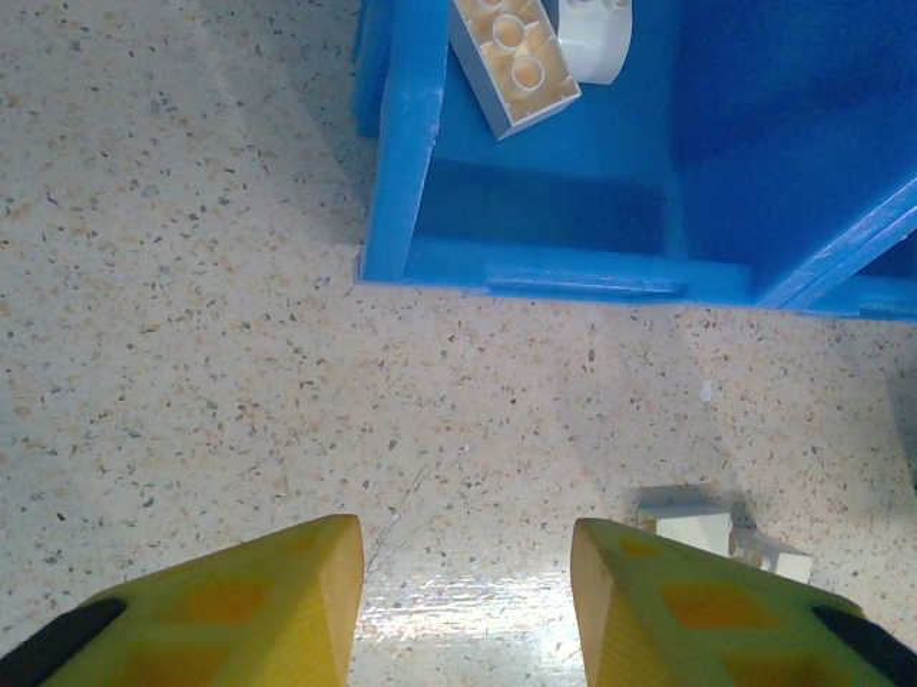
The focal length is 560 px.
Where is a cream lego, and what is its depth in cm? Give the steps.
Position in the image: (513, 59)
Opposite edges: (465, 74), (555, 35)
Size in the image = √((555 - 465)² + (74 - 35)²) = 98 px
Real size ≈ 3.6 cm
Distance from the camera = focal length × real size / size in the image = 560 × 3.6 / 98 = 20.6 cm
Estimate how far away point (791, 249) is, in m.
0.187
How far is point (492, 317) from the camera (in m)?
0.235
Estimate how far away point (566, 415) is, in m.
0.245
